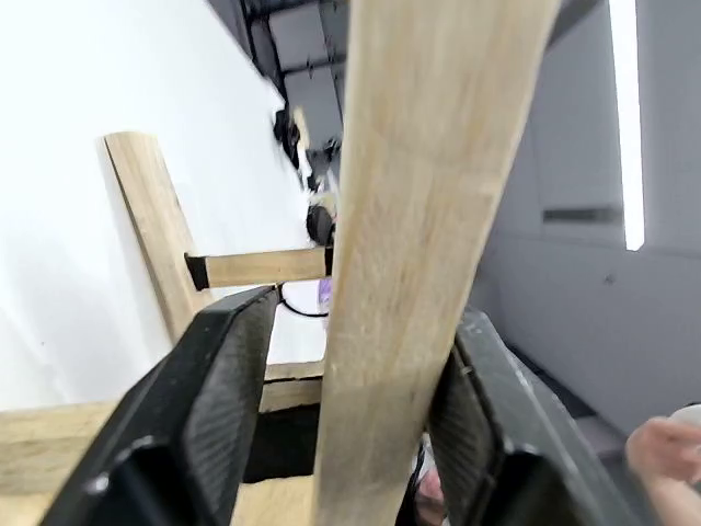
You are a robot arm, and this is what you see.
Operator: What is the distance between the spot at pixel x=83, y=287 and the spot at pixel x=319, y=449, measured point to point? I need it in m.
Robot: Estimated: 0.200 m.
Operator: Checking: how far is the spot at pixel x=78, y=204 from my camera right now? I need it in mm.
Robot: The spot at pixel x=78, y=204 sits about 206 mm away.
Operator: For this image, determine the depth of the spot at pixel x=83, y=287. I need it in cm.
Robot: The spot at pixel x=83, y=287 sits about 19.9 cm away.
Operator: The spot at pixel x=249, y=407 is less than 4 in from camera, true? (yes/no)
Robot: Yes.
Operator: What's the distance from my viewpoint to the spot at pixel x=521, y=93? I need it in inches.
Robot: 2.0 in.
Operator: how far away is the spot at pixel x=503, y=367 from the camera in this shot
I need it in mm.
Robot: Looks like 60 mm.
